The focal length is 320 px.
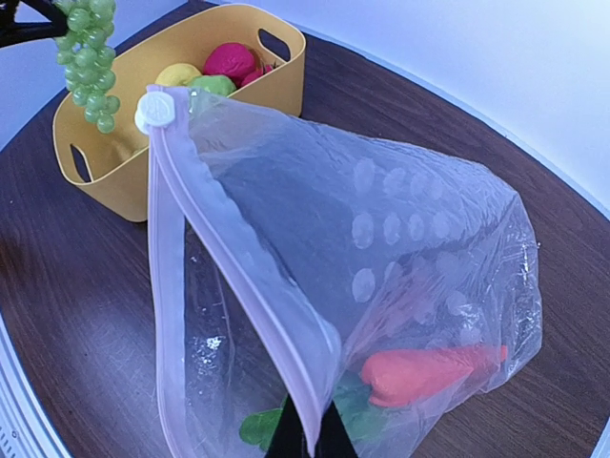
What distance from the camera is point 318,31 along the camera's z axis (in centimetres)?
53.4

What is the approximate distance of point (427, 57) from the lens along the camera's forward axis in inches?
16.98

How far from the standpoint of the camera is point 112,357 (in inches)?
11.75

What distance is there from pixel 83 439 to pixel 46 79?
70.0cm

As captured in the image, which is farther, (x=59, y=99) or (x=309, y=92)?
(x=59, y=99)

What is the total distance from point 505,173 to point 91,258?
557 mm

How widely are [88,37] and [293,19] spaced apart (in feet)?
1.53

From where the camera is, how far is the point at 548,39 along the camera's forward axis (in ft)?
0.90

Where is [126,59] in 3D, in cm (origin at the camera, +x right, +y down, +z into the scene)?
(-25.4, -23.1, 35.6)

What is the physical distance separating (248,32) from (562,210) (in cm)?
51.1

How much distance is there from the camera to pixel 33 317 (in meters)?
0.32

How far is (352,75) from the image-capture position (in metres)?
0.46

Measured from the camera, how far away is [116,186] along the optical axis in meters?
0.28

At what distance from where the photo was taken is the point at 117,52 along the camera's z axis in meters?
0.57

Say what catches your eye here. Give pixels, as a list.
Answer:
- clear zip-top bag [400,268]
- orange carrot [429,370]
- white slider [154,107]

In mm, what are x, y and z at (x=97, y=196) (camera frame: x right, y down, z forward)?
(-217, -32, 281)

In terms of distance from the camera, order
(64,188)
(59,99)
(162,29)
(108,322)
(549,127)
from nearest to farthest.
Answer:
(108,322)
(549,127)
(64,188)
(59,99)
(162,29)

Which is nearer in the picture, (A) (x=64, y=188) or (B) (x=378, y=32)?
(A) (x=64, y=188)
